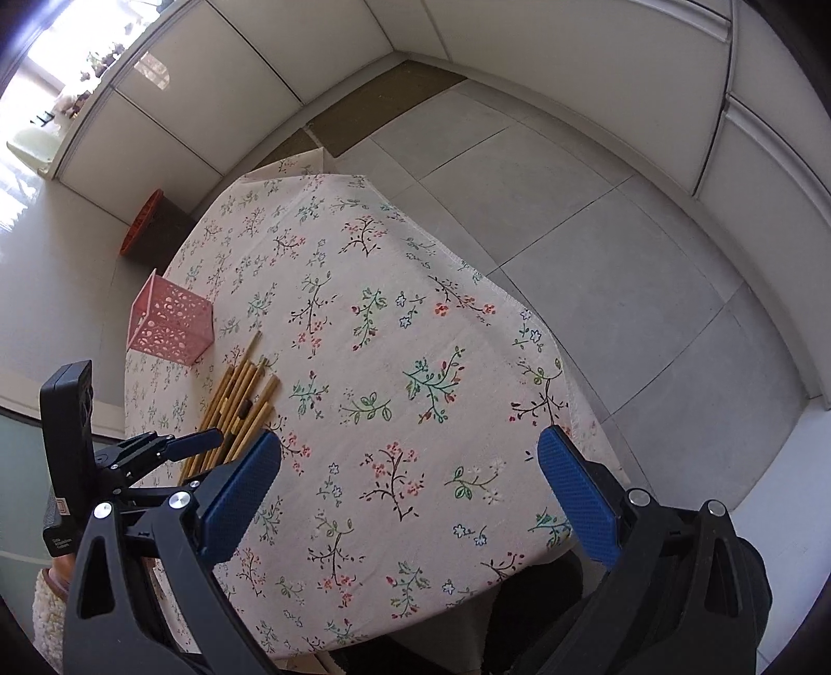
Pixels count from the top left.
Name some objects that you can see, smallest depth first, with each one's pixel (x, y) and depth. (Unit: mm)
1. floral tablecloth: [415, 397]; 222 mm
2. pink plastic basket: [169, 321]; 286 mm
3. brown trash bin: [156, 234]; 729 mm
4. brown floor mat: [398, 90]; 819 mm
5. brown floor mat: [300, 142]; 932 mm

